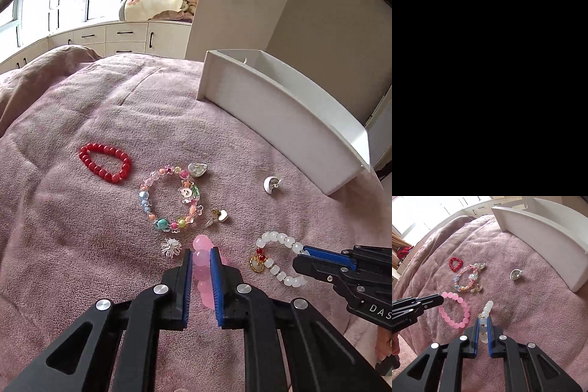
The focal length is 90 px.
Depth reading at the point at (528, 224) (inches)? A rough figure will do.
About 5 inches
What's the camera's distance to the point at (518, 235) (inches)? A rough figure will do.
About 8 inches
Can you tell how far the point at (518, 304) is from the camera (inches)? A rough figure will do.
About 6 inches
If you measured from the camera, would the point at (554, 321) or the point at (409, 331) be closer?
The point at (554, 321)
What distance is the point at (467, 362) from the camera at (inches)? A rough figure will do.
About 5 inches
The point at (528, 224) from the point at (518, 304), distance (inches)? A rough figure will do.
About 6 inches
